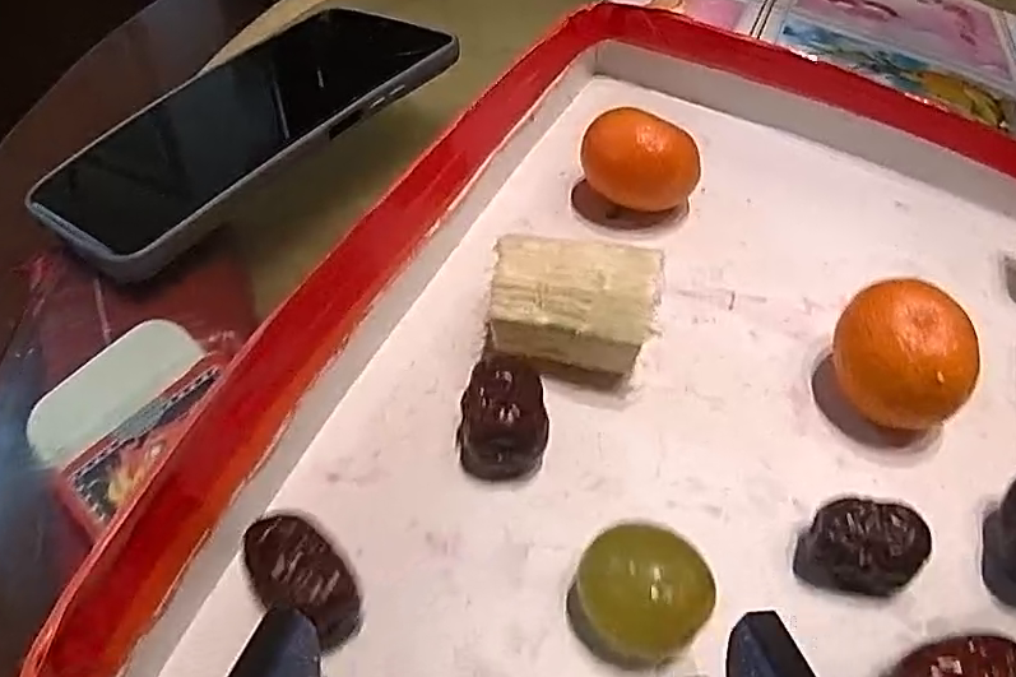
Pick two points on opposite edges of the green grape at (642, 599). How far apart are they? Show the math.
Actual span: about 2.6 cm
Endpoints: (586, 547), (690, 644)
Span in pixels = sqrt((690 - 586)^2 + (644 - 547)^2) = 142 px
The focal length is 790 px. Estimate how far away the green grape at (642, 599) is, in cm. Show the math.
Distance from the camera = focal length * actual span / span in pixels = 790 * 2.6 / 142 = 14.5 cm
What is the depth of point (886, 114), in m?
0.239
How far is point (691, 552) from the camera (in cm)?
13.9
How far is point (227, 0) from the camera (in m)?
0.432
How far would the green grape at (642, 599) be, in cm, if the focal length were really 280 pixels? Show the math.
Distance from the camera = focal length * actual span / span in pixels = 280 * 2.6 / 142 = 5.1 cm
